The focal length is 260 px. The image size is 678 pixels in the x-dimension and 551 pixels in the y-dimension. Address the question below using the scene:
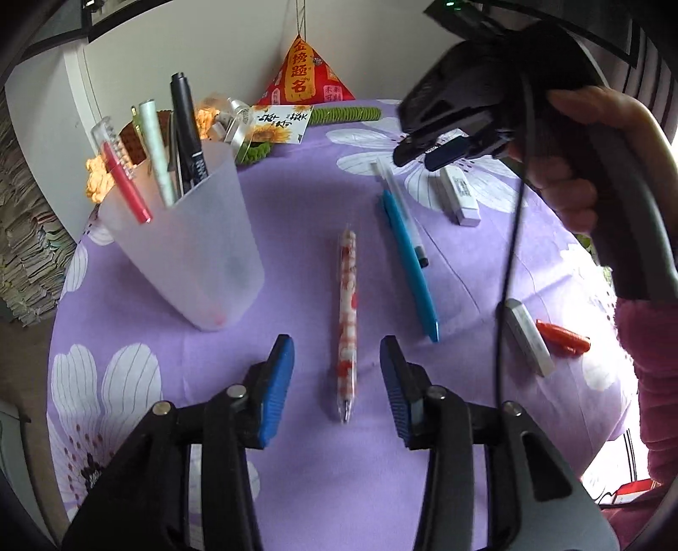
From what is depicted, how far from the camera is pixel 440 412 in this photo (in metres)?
0.068

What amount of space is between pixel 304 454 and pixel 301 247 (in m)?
0.139

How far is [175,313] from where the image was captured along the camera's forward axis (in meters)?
0.155

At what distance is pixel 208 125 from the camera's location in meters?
0.247

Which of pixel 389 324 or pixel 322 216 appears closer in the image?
pixel 389 324

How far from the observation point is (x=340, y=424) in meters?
0.122

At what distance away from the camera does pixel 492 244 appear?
0.655 ft

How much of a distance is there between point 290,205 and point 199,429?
19.1 cm

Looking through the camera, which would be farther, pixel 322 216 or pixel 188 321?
pixel 322 216

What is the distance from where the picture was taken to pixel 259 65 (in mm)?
422

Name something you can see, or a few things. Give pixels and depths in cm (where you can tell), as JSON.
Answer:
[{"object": "patterned pen", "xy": [348, 322], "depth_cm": 15.1}, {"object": "blue pen", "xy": [413, 271], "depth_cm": 17.1}, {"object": "clear pen", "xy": [403, 208]}, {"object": "purple table", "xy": [297, 466], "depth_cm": 10.7}]

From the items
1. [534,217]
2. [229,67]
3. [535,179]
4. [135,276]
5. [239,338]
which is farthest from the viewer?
[229,67]

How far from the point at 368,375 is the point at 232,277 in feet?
0.302

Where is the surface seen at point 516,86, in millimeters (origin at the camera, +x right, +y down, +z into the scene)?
(84, -91, 77)

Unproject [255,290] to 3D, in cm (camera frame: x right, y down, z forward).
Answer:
(-5.5, 0.9, 16.2)

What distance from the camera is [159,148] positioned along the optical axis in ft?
0.334

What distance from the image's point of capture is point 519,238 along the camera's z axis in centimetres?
20.5

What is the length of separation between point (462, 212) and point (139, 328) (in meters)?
0.277
